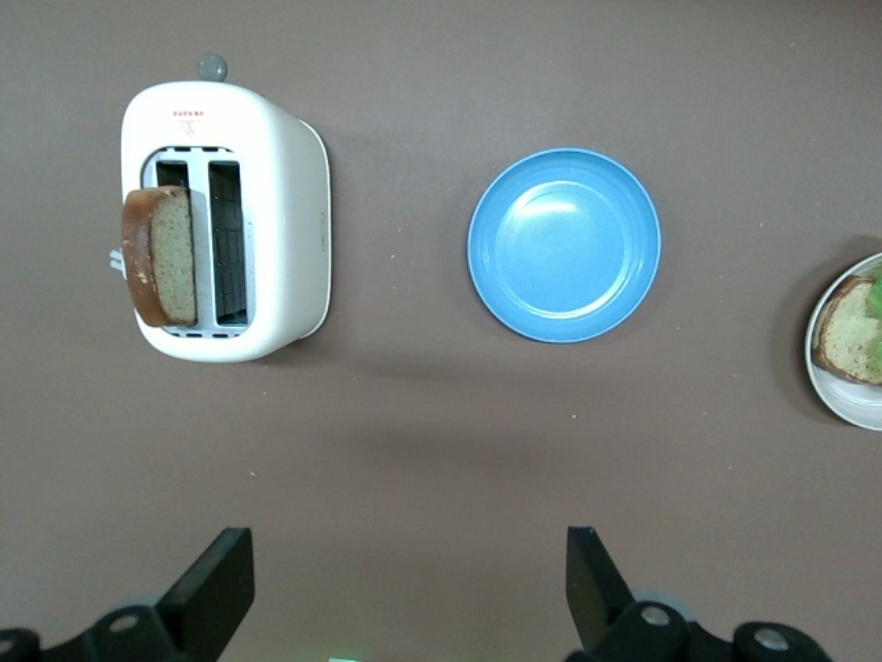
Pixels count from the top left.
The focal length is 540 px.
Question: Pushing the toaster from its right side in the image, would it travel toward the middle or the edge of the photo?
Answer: The edge

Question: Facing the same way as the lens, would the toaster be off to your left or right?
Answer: Left

